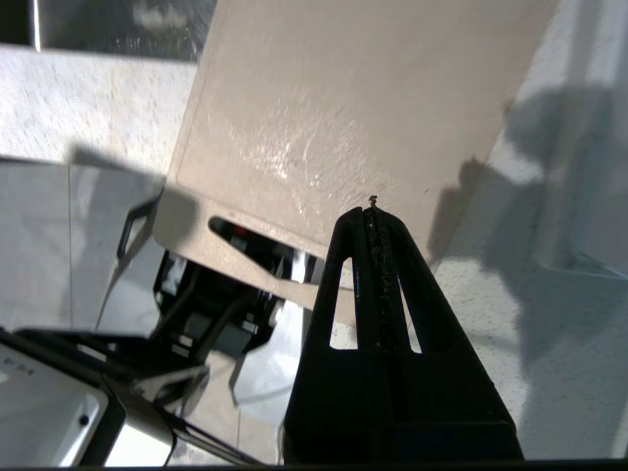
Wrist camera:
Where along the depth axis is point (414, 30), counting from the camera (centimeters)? 33.6 centimeters
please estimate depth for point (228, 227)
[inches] 15.6 inches
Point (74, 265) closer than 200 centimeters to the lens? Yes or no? yes
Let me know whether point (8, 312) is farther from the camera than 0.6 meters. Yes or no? yes
